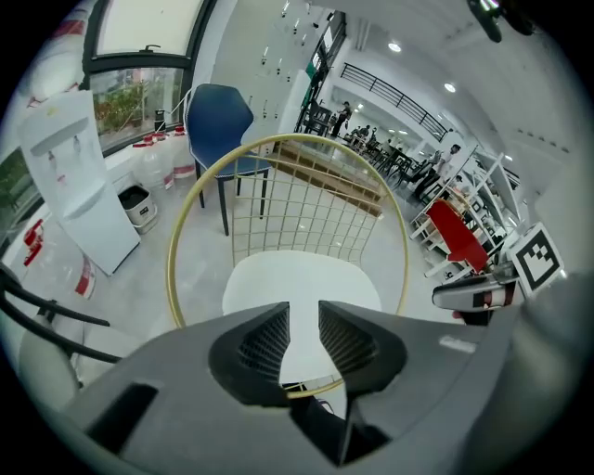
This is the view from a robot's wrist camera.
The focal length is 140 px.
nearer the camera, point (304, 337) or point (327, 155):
point (304, 337)
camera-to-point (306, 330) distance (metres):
0.261
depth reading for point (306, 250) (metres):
1.017
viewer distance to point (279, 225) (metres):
1.093
